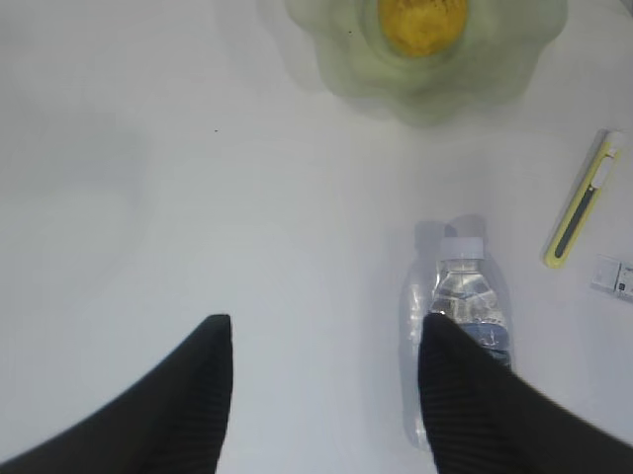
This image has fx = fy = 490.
I need the actual distance from pixel (121, 200) to the bottle at (465, 286), not the on-screen one.
(A) 13.9 cm
(B) 29.4 cm
B
Is pixel (19, 336) or is pixel (476, 452) the farther one from the camera?
(A) pixel (19, 336)
(B) pixel (476, 452)
A
Measured from the camera, is pixel (86, 106) farther than the bottle at (465, 286)?
(A) No
(B) Yes
B
